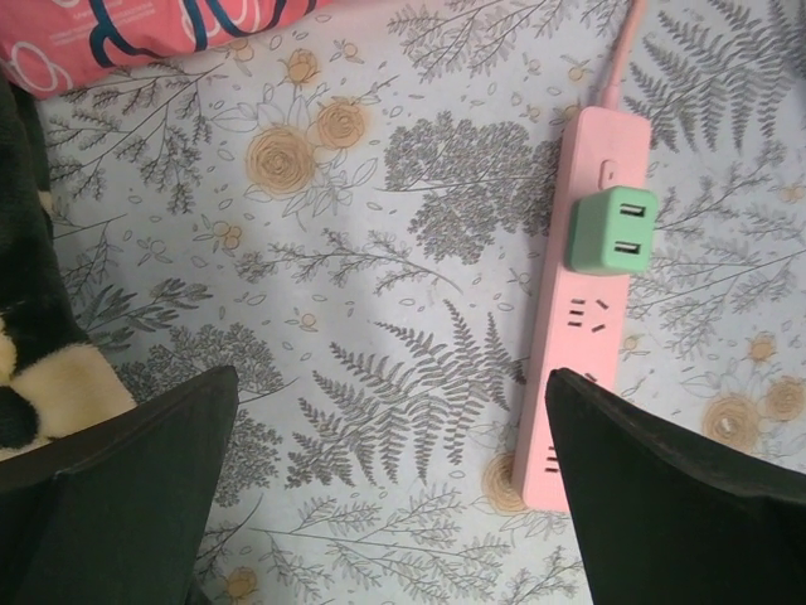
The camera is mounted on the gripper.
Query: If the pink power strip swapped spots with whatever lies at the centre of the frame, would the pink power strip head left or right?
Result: Left
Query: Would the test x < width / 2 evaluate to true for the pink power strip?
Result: No
